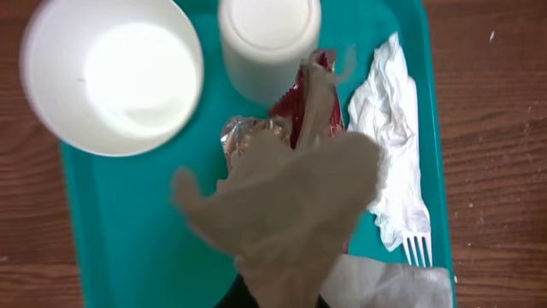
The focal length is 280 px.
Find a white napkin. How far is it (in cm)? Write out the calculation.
Location: (382, 108)
Opposite edges: (376, 49), (396, 247)
Apparent size = sqrt((396 - 376)^2 + (247 - 49)^2) = 199 px
Actual size ≈ 16.3 cm
Distance from the camera = focal length * actual size / apparent size = 280 * 16.3 / 199 = 22.9 cm
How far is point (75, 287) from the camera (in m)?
0.24
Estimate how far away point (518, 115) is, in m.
0.24
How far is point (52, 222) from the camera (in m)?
0.24
